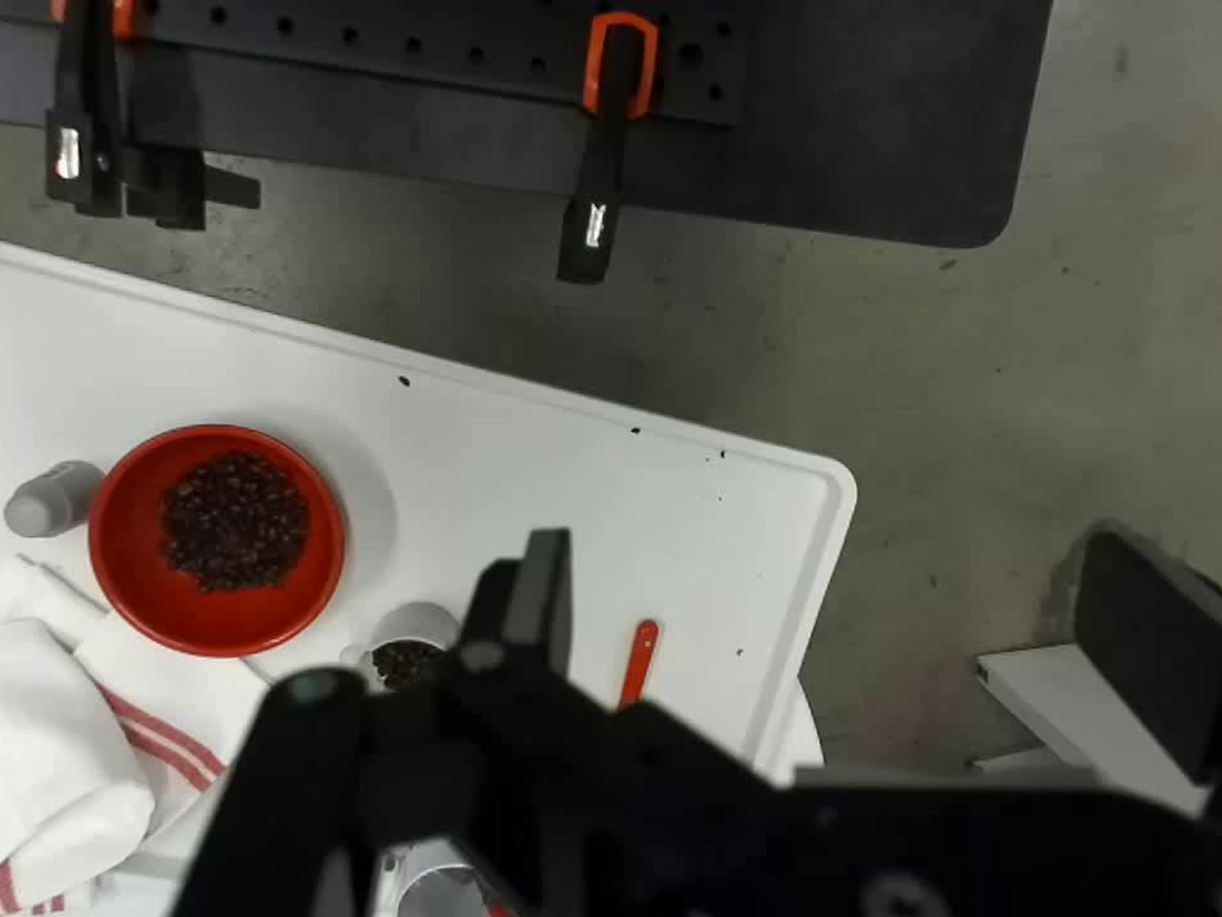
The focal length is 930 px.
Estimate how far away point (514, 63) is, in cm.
49.0
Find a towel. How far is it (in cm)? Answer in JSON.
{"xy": [36, 749], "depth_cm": 62.7}
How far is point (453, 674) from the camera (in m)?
0.11
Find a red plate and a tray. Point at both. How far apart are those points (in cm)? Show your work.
Red plate: at (239, 622), depth ≈ 68.3 cm
Tray: at (80, 358), depth ≈ 65.4 cm
Gap in the image plane ≈ 21.4 cm
Depth gap = 68.3 - 65.4 = 2.9 cm
Distance = √(gap in the image plane² + depth gap²) = √(21.4² + 2.9²) = 21.6 cm
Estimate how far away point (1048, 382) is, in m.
1.60
